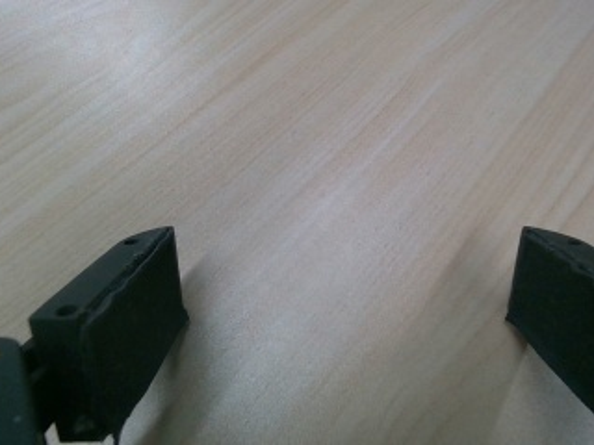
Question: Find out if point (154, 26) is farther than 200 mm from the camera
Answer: No.

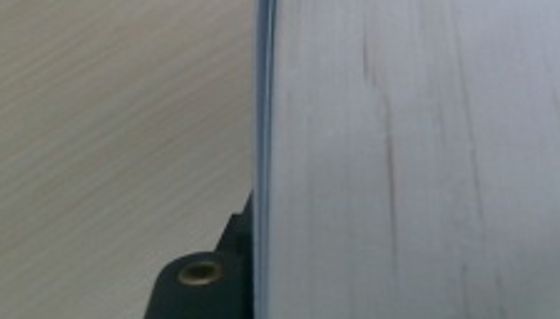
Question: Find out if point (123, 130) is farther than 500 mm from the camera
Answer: No.

